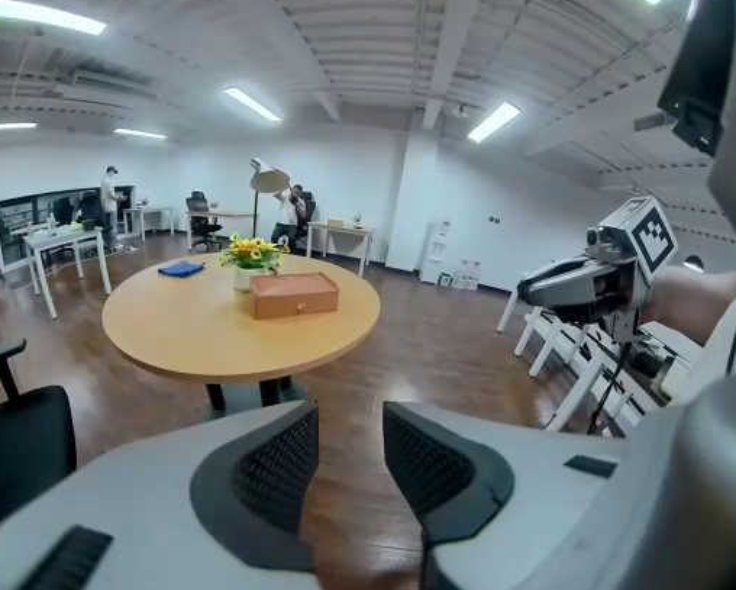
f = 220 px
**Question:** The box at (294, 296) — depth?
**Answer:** Its depth is about 54.7 cm.

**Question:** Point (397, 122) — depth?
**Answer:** Its depth is about 307.9 cm.

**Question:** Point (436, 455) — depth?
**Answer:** Its depth is about 6.6 cm.

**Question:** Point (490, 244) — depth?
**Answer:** Its depth is about 361.0 cm.

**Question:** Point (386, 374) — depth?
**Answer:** Its depth is about 146.0 cm.

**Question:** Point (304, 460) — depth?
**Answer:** Its depth is about 7.9 cm.

